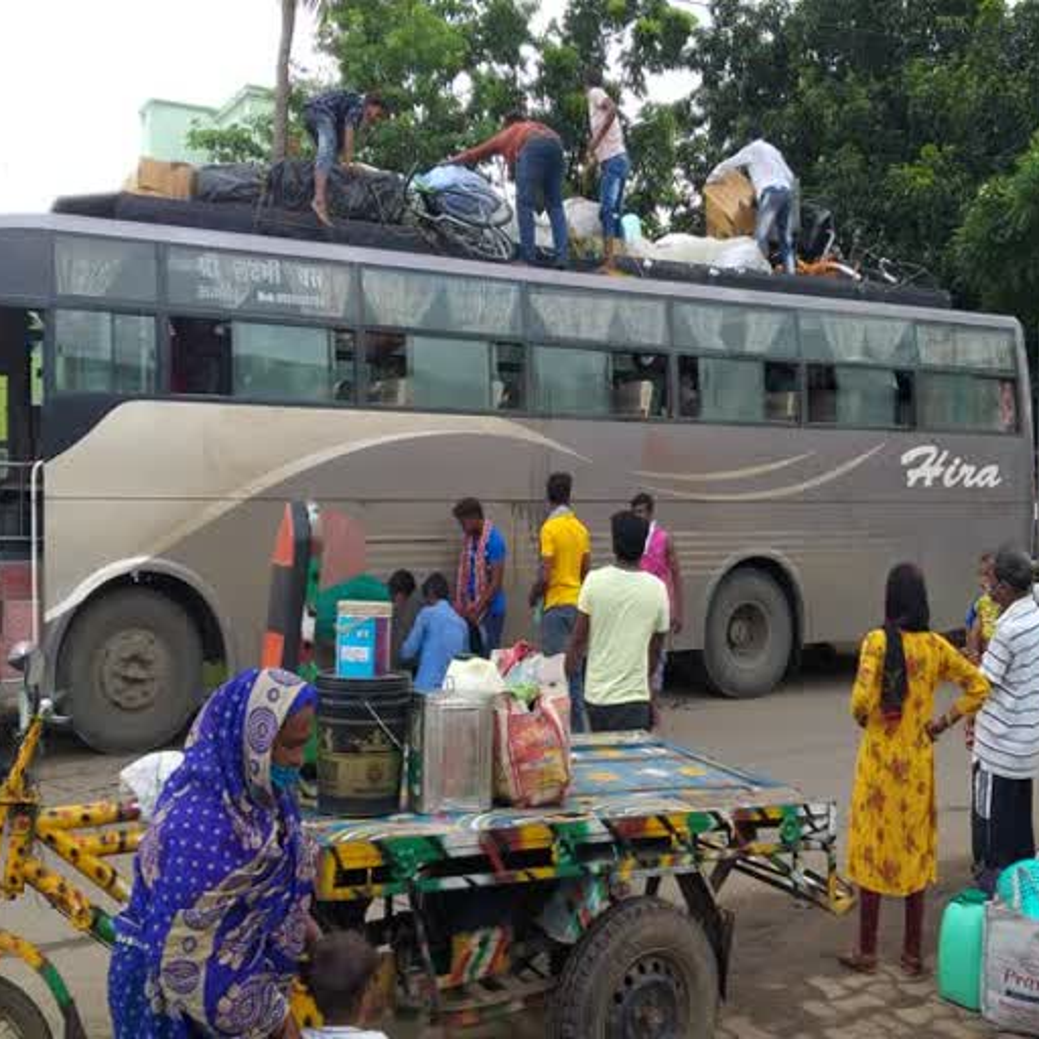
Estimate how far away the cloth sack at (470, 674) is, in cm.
378.3
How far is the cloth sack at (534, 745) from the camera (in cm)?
370.1
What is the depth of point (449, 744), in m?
3.602
